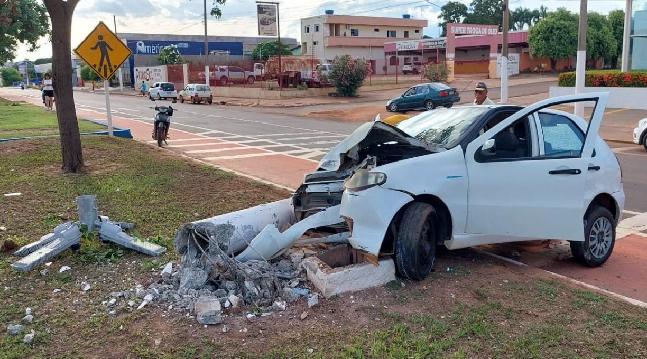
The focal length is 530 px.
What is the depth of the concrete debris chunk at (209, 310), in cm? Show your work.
Endpoints: (207, 295), (207, 324)
Real size ≈ 21.5 cm
Size in the image = 324 − 295 = 29 px
Distance from the camera = focal length × real size / size in the image = 530 × 21.5 / 29 = 392.9 cm
